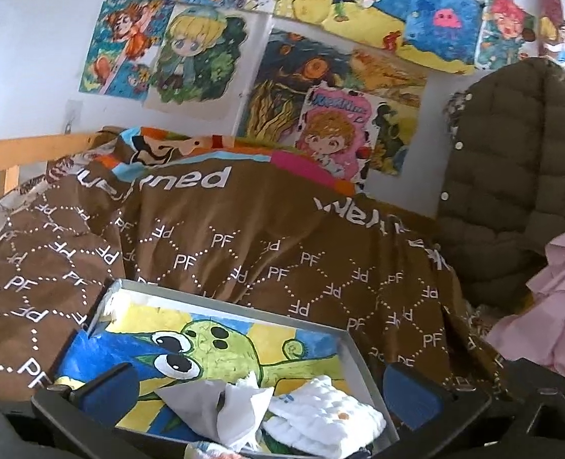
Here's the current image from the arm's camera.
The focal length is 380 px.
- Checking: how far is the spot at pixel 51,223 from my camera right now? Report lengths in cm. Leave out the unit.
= 49.3
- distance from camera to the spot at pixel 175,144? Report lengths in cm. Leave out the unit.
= 99.2
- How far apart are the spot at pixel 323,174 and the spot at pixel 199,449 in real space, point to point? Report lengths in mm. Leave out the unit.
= 679
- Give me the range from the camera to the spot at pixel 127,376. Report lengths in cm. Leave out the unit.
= 11.9
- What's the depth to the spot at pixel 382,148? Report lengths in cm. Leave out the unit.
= 113.9
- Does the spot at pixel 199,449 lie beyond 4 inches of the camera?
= Yes.
